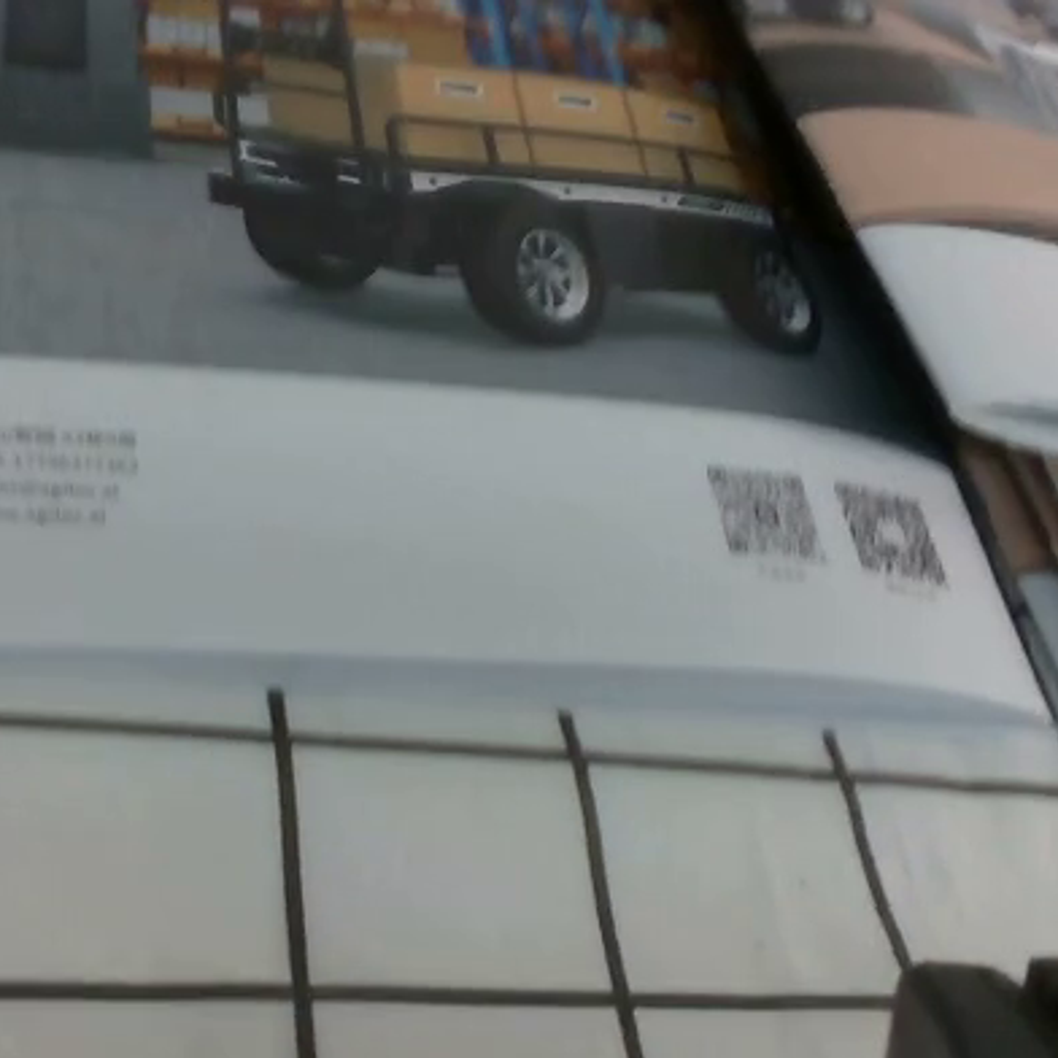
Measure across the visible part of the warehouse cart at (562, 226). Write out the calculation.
Real size ~ 12.4 cm
Endpoints: (219, 106), (820, 317)
Size in the image = sqrt((820 - 219)**2 + (317 - 106)**2) = 637 px
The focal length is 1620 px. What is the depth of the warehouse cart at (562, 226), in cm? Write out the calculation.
Depth = focal length * real size / size in the image = 1620 * 12.4 / 637 = 31.5 cm
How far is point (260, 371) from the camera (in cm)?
27.9
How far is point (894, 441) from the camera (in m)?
0.31
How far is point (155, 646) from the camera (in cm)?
24.4
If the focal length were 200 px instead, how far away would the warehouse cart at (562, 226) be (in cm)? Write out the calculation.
Depth = focal length * real size / size in the image = 200 * 12.4 / 637 = 3.9 cm
